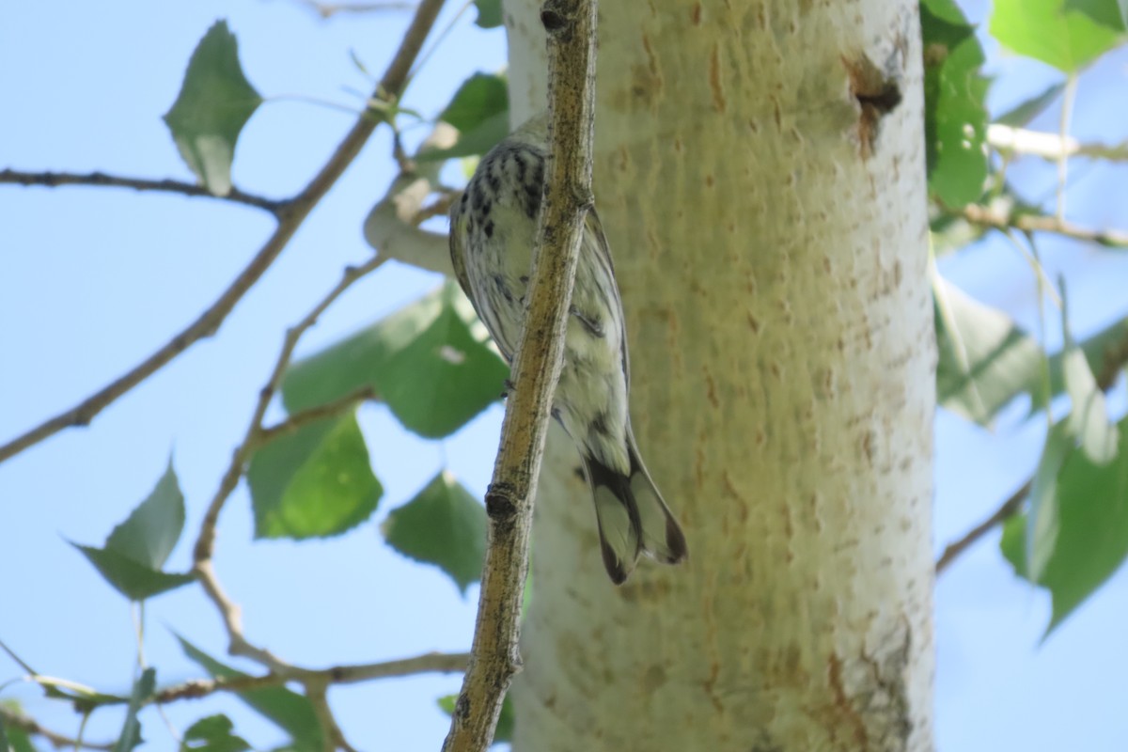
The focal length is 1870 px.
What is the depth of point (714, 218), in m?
0.459
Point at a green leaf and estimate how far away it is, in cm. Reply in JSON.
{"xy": [411, 366], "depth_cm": 60.9}
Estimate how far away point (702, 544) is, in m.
0.471
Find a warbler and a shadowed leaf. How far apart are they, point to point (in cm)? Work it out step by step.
Warbler: pixel (586, 342), depth ≈ 48.5 cm
Shadowed leaf: pixel (212, 109), depth ≈ 56.2 cm
Difference in the image plane ≈ 13.2 cm
Depth difference = 56.2 - 48.5 = 7.7 cm
Distance = sqrt(difference in the image plane^2 + depth difference^2) = sqrt(13.2^2 + 7.7^2) = 15.3 cm
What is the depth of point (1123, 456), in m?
0.527
